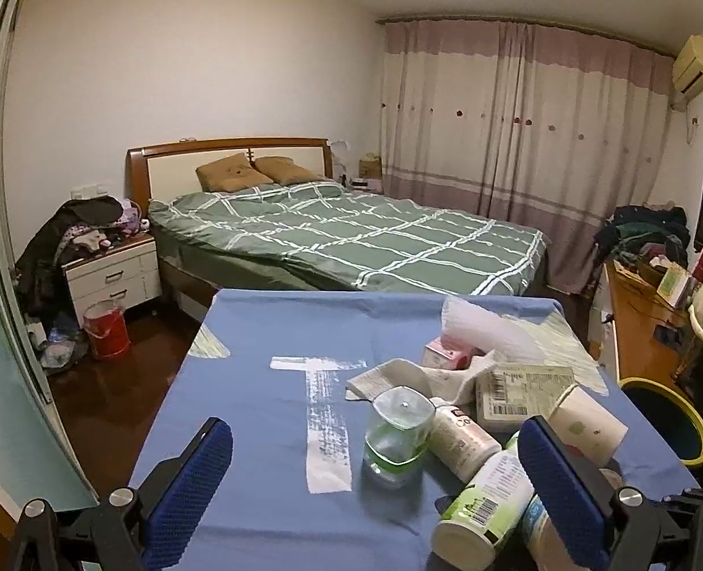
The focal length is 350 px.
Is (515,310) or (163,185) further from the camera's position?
(163,185)

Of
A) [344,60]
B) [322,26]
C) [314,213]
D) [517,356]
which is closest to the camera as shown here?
[517,356]

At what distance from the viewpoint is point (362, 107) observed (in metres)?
3.478

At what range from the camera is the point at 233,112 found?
2396 millimetres

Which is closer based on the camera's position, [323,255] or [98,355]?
[323,255]

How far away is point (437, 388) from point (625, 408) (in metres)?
0.293

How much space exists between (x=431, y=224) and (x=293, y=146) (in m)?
1.579

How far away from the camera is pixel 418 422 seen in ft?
0.842

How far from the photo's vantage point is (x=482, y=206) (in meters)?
3.142

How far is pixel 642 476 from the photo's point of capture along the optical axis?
245 mm

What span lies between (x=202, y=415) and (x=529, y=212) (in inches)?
125.52

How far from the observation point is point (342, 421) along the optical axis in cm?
34.1

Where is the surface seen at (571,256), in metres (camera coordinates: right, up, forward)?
(1.933, 0.308, 2.685)

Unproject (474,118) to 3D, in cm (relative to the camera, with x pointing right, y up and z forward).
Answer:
(113.0, 162.1, 295.7)

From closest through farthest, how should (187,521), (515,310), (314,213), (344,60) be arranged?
(187,521), (515,310), (314,213), (344,60)

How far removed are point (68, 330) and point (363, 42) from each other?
144.28 inches

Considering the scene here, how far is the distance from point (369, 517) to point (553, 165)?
323.5 centimetres

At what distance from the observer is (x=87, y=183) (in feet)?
5.524

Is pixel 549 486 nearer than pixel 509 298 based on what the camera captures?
Yes

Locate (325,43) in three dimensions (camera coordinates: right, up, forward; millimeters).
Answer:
(-277, 2326, 2799)

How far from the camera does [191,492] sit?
0.247 ft

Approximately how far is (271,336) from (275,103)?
9.109ft

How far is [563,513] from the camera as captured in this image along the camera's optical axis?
0.211ft
